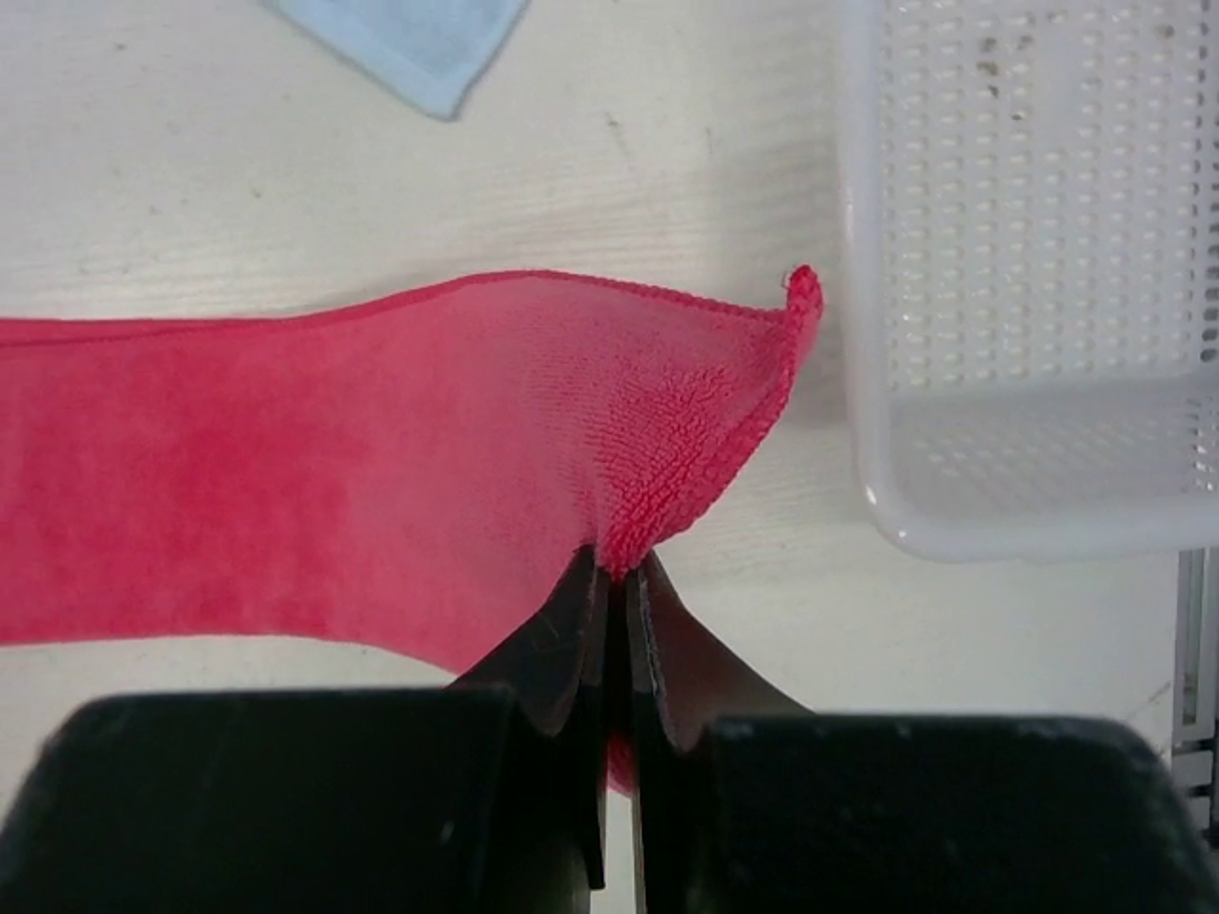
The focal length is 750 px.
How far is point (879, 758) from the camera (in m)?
0.03
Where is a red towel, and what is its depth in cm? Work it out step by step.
Position in the image: (387, 471)
Edges: (408, 291), (412, 653)
Span in pixels = √((412 - 408)² + (653 - 291)²) = 362 px
Actual span ≈ 16.4 cm
Depth = focal length × actual span / span in pixels = 750 × 16.4 / 362 = 34.0 cm
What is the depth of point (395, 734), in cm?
3.3
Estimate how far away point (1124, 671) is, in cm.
39.2
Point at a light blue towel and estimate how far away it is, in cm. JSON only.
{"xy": [425, 48], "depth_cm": 30.1}
